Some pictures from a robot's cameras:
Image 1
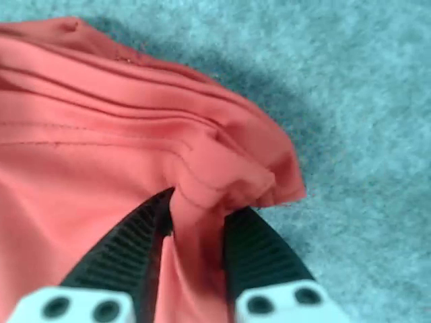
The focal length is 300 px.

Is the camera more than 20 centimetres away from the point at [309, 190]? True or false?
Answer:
false
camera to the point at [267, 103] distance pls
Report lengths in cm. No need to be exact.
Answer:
11
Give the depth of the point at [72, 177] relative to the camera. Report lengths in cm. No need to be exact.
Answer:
15
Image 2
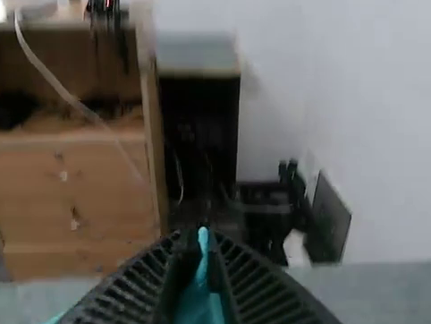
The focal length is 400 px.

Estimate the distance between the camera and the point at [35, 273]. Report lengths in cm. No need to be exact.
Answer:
142
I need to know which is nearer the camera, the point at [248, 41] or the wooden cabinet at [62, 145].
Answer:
wooden cabinet at [62, 145]
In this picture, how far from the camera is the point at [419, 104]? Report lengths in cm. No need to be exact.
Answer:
75
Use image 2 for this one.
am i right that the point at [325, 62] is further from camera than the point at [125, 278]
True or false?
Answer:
true
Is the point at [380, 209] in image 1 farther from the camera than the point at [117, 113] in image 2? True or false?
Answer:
false
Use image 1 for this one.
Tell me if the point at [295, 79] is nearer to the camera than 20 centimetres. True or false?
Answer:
true
